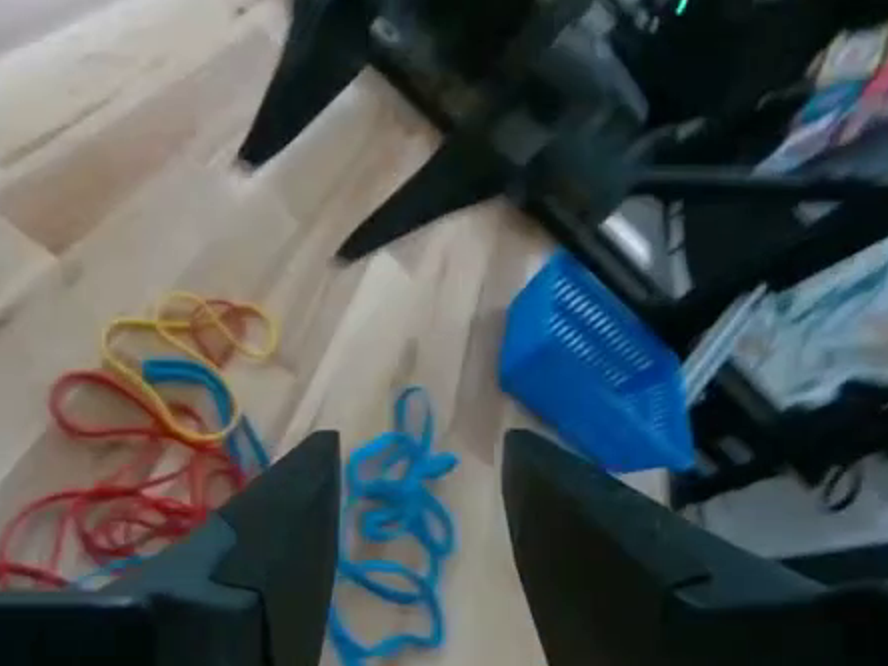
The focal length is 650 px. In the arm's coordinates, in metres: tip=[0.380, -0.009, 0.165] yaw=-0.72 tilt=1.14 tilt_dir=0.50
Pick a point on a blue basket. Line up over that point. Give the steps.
Blue basket: pixel (569, 313)
Spot straight below the gripper: (91, 663)
Offset right in the picture ~ 0.290 m
Offset up in the picture ~ 0.291 m
Picture right, in the arm's axes = (cos(yaw), sin(yaw)) = (cos(-0.72), sin(-0.72)) = (0.752, -0.659)
Picture up, in the arm's axes = (-sin(yaw), cos(yaw)) = (0.659, 0.752)
Move = offset right * picture right + offset up * picture up = 0.290 * (0.752, -0.659) + 0.291 * (0.659, 0.752) = (0.410, 0.028) m
New position = tip + move = (0.380, -0.009) + (0.410, 0.028) = (0.790, 0.019) m
Length of the move = sqrt(0.410**2 + 0.028**2) = 0.411 m
Lined up to begin with (within 0.02 m)? 0.411 >= 0.02, so no
